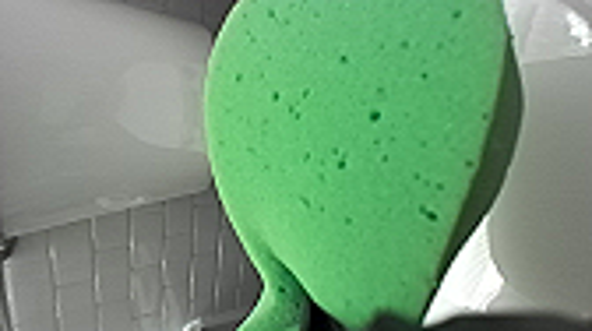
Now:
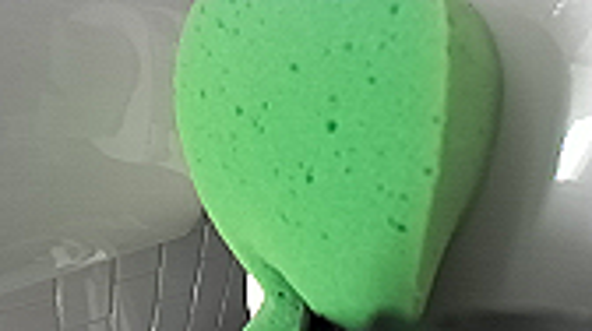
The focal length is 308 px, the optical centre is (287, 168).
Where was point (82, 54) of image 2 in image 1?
[157, 86]
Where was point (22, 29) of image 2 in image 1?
[135, 78]
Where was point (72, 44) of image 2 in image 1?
[153, 82]
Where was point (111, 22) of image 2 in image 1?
[169, 71]
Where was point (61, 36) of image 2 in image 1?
[149, 79]
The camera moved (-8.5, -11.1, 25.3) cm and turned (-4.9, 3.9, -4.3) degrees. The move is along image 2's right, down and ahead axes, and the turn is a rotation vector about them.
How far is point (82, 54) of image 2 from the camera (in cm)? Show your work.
Match in image 1: (157, 86)
Lens distortion: small
Without the rotation = (157, 86) rotated by (4.9, -3.9, 4.3) degrees = (135, 43)
Shift in x = 135 − 82 = 53 px
Pixels from centre = 135 − 287 = -152 px
Depth = (focal length × move right − pixels from centre × move ahead) ÷ shift = (308 × (-8.5) − (-152) × 25.3) ÷ 53 = (-2618 − (-3845.6)) ÷ 53 = 1227.6 ÷ 53 = 23.2 cm
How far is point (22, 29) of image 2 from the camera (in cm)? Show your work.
Match in image 1: (135, 78)
Lens distortion: small
Without the rotation = (135, 78) rotated by (4.9, -3.9, 4.3) degrees = (111, 32)
Shift in x = 111 − 22 = 89 px
Pixels from centre = 111 − 287 = -176 px
Depth = (focal length × move right − pixels from centre × move ahead) ÷ shift = (308 × (-8.5) − (-176) × 25.3) ÷ 89 = (-2618 − (-4452.8)) ÷ 89 = 1834.8 ÷ 89 = 20.6 cm
